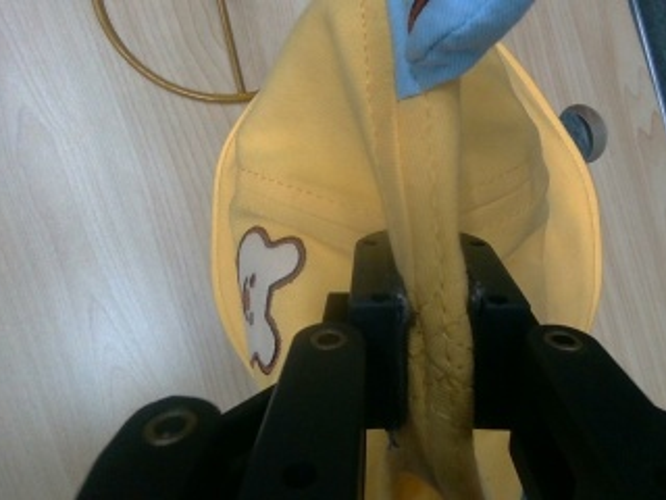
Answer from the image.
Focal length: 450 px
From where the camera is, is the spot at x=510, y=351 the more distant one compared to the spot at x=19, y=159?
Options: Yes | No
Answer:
No
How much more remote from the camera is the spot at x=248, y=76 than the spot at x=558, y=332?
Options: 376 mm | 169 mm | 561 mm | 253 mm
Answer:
253 mm
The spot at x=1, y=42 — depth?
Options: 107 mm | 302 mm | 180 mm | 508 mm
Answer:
302 mm
